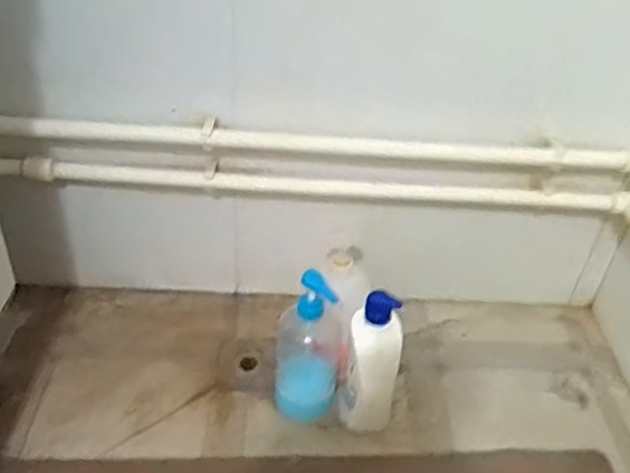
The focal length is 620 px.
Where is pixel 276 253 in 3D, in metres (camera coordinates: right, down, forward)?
(-0.067, 0.029, 1.087)

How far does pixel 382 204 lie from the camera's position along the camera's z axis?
3.467 ft

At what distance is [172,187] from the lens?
97.6cm

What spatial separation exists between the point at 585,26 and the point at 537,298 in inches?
18.95

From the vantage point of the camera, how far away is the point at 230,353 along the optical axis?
3.331 feet

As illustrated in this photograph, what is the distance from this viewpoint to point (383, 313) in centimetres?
83.9

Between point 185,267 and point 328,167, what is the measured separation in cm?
30.6

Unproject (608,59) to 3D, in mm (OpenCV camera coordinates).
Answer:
(432, -260, 910)

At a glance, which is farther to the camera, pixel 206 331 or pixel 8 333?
pixel 206 331

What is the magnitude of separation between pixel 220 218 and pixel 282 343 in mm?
240

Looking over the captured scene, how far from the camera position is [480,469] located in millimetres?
840

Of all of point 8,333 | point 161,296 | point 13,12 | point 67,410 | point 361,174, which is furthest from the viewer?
point 161,296

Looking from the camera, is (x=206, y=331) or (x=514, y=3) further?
(x=206, y=331)

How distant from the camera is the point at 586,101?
942 mm

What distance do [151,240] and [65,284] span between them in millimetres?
187

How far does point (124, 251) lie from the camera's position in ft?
3.50

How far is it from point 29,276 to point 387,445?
2.107ft

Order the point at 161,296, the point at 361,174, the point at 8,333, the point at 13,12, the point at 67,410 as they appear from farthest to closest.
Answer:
the point at 161,296 → the point at 361,174 → the point at 67,410 → the point at 8,333 → the point at 13,12

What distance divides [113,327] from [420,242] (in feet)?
1.79

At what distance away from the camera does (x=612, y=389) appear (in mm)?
1019

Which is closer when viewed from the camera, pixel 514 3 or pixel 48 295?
pixel 514 3

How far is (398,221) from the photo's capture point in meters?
1.08

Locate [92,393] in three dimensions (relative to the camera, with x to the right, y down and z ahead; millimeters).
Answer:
(-339, 237, 957)
